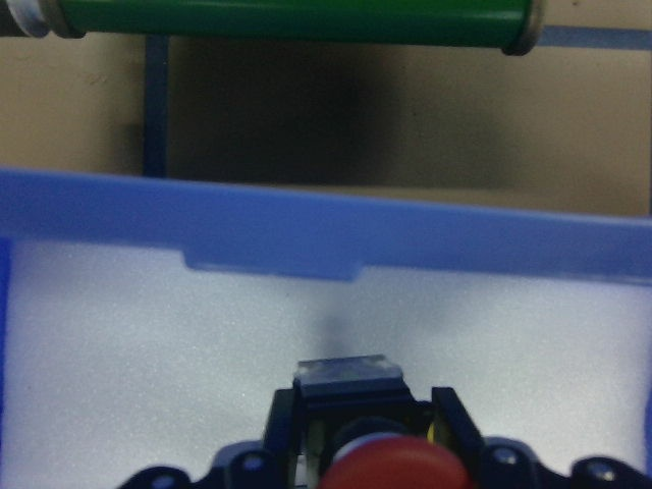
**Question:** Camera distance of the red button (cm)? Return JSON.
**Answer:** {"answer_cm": 11.8}

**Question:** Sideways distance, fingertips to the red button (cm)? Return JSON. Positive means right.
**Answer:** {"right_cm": 0.4}

